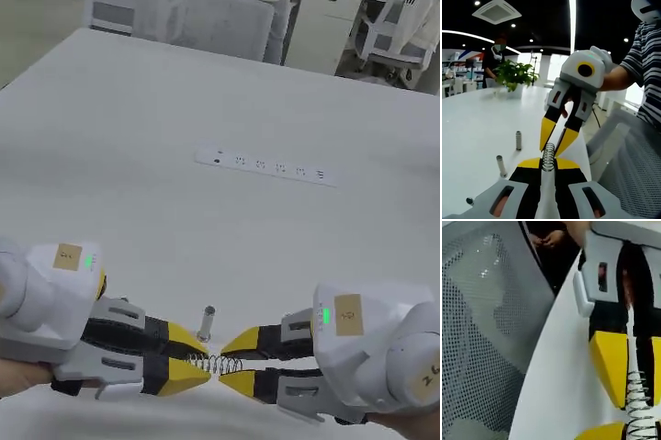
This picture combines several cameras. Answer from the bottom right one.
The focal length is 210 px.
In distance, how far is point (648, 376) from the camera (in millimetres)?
124

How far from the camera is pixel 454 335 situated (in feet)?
0.691

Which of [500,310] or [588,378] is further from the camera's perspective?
[500,310]

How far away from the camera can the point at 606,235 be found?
0.154 m

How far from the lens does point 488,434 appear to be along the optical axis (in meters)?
0.217

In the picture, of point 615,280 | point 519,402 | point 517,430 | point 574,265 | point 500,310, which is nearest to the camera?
point 615,280

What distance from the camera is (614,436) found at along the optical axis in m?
0.088

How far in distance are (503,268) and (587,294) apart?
0.172 metres

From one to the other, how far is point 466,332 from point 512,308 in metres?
0.080

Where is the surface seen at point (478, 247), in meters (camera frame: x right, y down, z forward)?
(-0.097, -0.096, 0.237)

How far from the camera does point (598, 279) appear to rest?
0.146 meters

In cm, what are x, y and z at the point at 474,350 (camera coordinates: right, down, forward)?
(-9.0, 2.1, 23.0)

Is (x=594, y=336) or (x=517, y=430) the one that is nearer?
(x=594, y=336)

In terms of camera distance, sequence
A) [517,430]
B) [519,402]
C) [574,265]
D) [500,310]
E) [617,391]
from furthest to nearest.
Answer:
[574,265] → [500,310] → [519,402] → [517,430] → [617,391]

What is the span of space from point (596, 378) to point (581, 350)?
0.047m

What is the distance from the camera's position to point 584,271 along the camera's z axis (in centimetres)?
14.4

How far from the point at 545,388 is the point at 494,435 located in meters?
0.086

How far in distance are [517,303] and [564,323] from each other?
0.248 feet

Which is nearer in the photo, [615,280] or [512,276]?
[615,280]

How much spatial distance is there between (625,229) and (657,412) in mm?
187

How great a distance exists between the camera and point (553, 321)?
0.320m

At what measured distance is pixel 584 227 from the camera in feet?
0.606

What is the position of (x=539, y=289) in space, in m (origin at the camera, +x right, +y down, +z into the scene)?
(-0.021, -0.064, 0.335)
